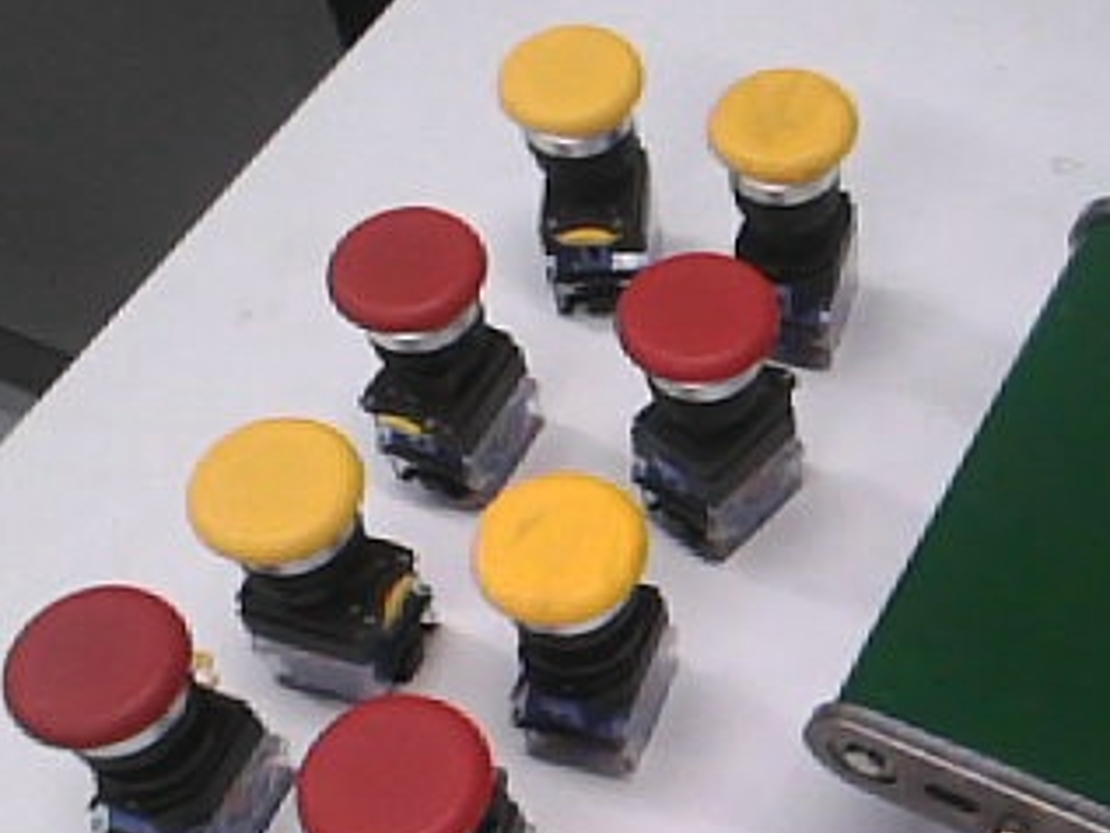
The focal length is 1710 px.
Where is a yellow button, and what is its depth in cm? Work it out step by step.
Location: (274, 491)
Edges: (187, 495), (358, 495)
Size in pixels = 358 - 187 = 171 px
Real size: about 3.7 cm
Depth = focal length * real size / size in pixels = 1710 * 3.7 / 171 = 37.0 cm
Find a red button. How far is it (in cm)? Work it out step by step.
Location: (400, 782)
Edges: (299, 784), (495, 784)
Size in pixels = 495 - 299 = 196 px
Real size: about 3.8 cm
Depth = focal length * real size / size in pixels = 1710 * 3.8 / 196 = 33.2 cm
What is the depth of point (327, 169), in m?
0.533
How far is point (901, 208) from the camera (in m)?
0.510
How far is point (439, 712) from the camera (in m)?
0.343
